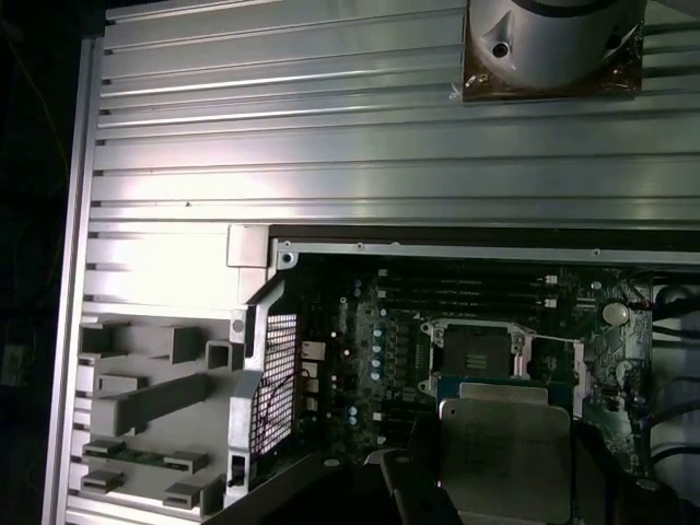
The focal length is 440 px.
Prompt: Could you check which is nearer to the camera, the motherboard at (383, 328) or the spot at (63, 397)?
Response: motherboard at (383, 328)

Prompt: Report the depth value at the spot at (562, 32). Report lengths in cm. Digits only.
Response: 32.9

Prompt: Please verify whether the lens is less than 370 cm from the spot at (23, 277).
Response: yes

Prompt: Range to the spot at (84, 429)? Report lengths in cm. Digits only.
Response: 51.4

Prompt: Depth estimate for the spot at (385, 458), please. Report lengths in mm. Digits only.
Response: 121

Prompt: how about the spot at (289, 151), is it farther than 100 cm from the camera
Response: no

